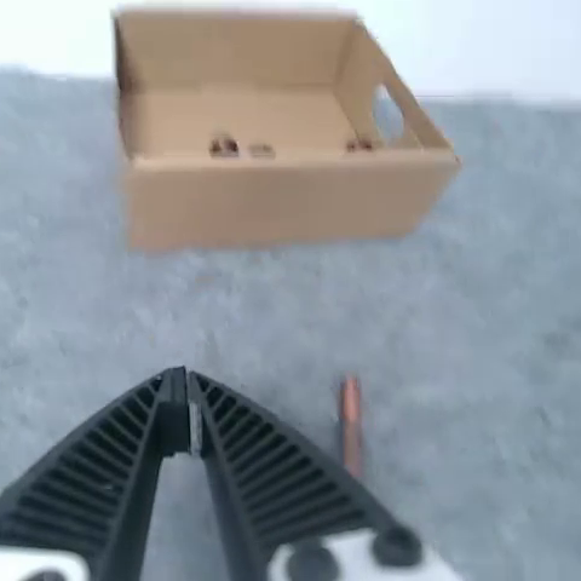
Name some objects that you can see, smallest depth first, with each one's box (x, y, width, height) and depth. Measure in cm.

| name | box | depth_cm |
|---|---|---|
| small dark brown object | [209, 133, 29, 24] | 39.2 |
| small dark brown object | [346, 137, 28, 16] | 41.4 |
| brown cardboard box | [115, 10, 345, 239] | 41.9 |

